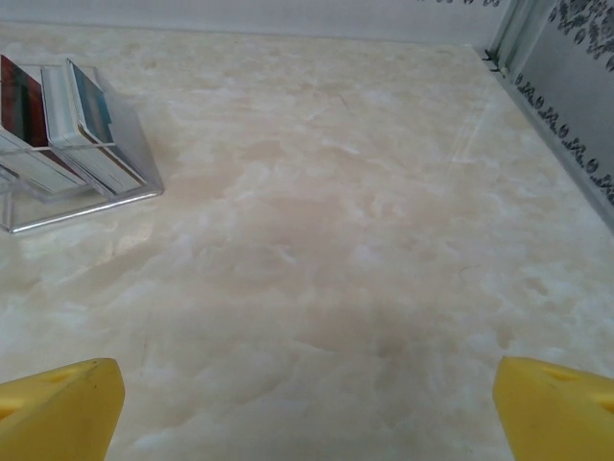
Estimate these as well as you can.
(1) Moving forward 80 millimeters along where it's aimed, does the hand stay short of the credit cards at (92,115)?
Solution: yes
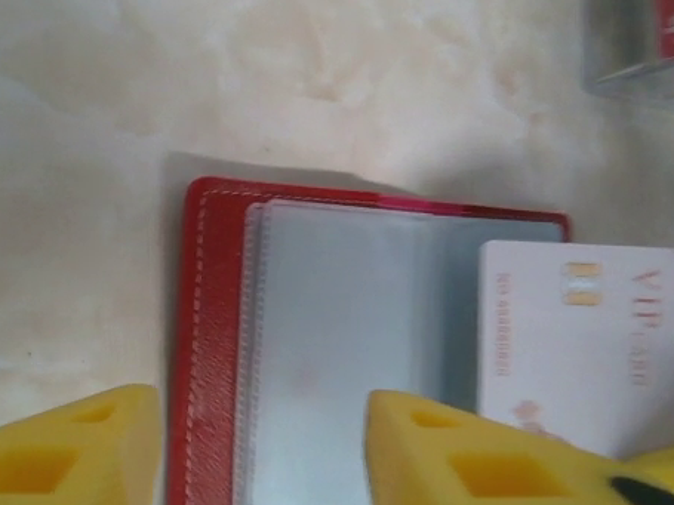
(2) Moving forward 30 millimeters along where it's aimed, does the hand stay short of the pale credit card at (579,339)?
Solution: yes
